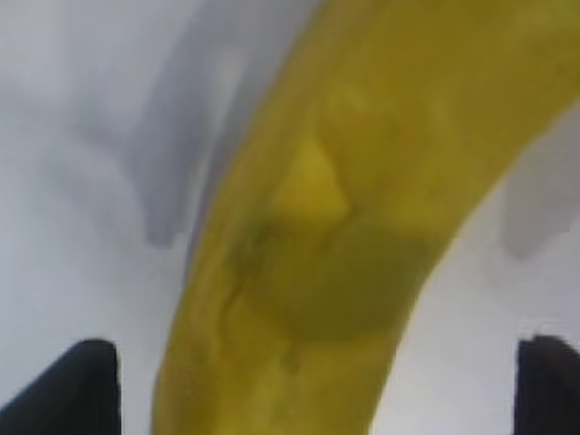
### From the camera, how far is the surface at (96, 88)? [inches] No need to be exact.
About 6 inches.

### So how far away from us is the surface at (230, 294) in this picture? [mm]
About 113 millimetres.

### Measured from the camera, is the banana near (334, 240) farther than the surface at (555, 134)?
No.

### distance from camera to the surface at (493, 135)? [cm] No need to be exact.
About 11 centimetres.

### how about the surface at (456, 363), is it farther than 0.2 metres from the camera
No.

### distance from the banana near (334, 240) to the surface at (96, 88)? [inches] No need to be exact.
About 2 inches.

